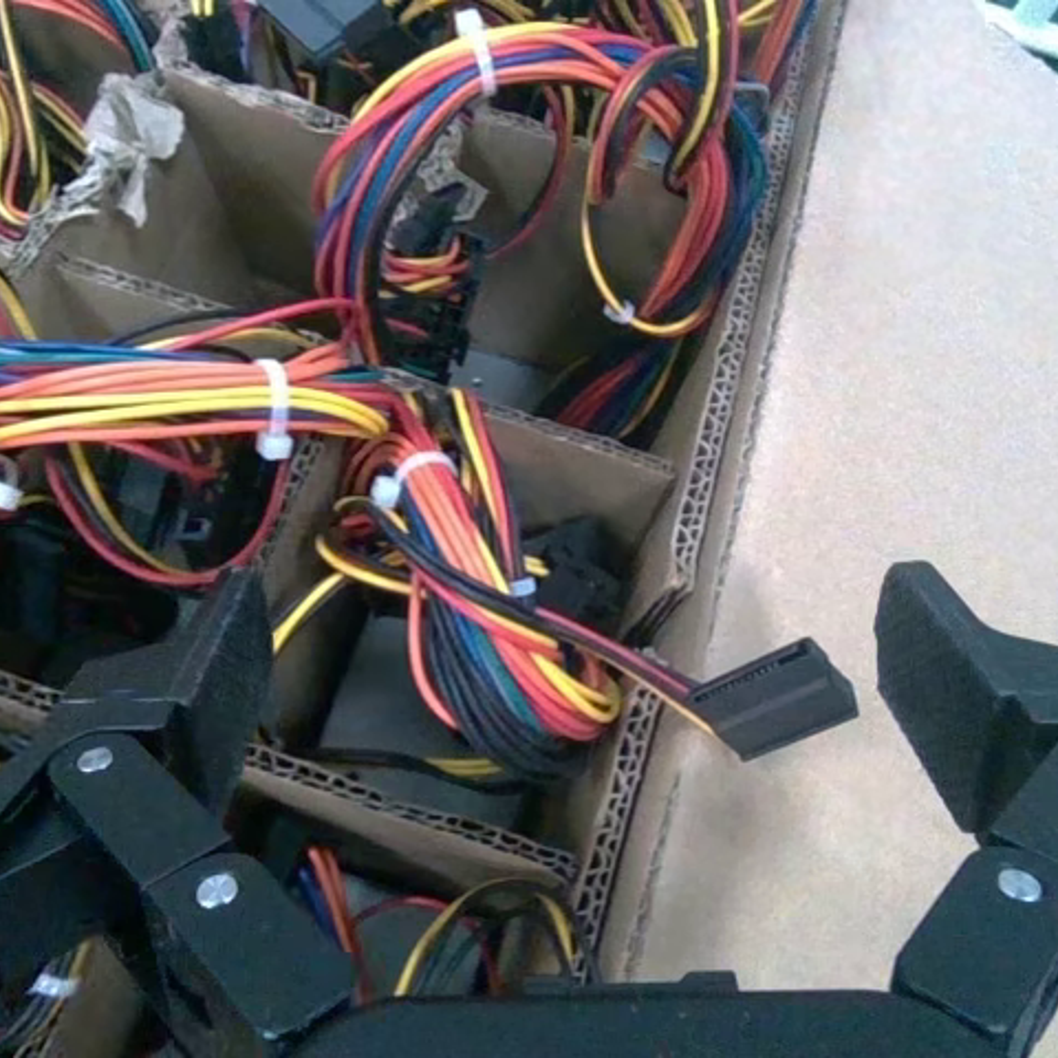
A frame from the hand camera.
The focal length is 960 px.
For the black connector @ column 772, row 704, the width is 2.3 cm.
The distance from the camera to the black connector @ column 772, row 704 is 15.6 cm.
